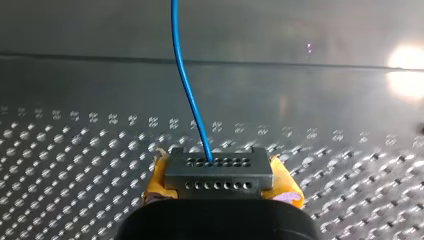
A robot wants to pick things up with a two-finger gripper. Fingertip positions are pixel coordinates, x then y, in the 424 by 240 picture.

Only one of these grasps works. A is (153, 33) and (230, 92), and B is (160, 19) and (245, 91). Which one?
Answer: A

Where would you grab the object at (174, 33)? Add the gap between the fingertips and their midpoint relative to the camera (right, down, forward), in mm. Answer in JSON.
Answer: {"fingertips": [[164, 62], [194, 39]], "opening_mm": 26, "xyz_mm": [-23, -52, 200]}

